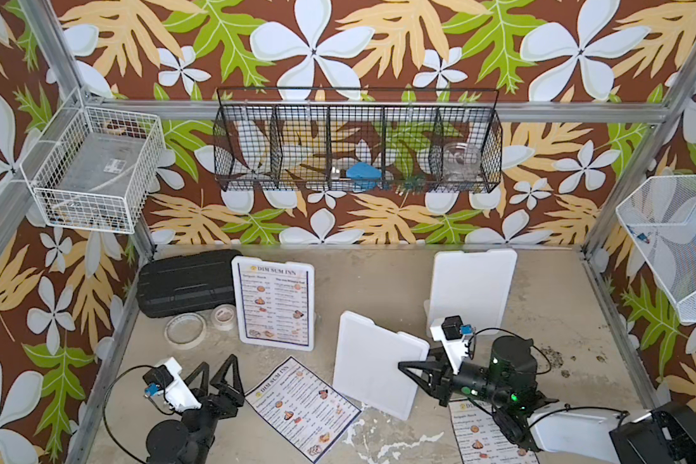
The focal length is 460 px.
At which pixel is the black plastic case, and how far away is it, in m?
(169, 285), 1.068 m
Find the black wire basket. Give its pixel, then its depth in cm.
(296, 138), 101.1 cm
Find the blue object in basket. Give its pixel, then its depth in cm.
(363, 175), 95.8 cm
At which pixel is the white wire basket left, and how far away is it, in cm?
(92, 167), 86.4 cm
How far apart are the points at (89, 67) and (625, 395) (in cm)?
126.4
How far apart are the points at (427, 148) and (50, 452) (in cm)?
96.5
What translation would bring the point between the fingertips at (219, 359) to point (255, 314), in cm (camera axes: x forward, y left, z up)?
16.8, -3.1, 7.2
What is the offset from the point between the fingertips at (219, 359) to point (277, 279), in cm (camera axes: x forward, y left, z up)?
10.8, -8.6, 14.6
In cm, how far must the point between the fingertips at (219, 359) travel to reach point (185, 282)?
33.0
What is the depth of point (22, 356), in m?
0.796
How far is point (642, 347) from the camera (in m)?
1.065
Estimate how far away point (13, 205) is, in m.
0.722
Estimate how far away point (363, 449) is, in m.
0.894
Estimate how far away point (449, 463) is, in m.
0.881
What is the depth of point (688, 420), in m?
0.497
